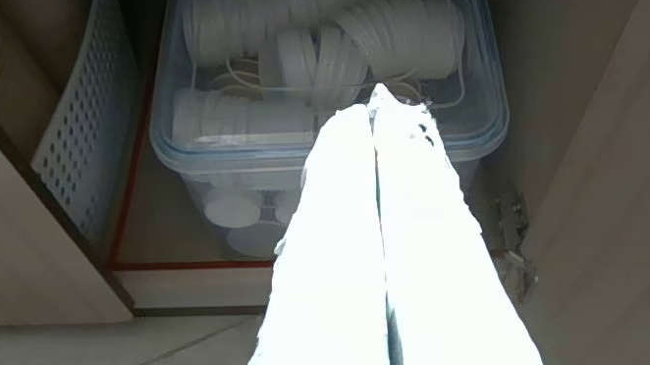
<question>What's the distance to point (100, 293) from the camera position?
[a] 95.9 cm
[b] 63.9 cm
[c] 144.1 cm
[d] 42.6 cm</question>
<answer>b</answer>
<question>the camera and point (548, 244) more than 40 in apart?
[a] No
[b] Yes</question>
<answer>a</answer>
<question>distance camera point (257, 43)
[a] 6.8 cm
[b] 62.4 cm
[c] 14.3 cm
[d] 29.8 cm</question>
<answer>b</answer>
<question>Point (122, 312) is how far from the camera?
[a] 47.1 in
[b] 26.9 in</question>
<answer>b</answer>
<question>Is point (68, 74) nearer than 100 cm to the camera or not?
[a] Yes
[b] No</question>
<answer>a</answer>
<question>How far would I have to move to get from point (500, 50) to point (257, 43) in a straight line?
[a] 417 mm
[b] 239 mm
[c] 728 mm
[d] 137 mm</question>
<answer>b</answer>
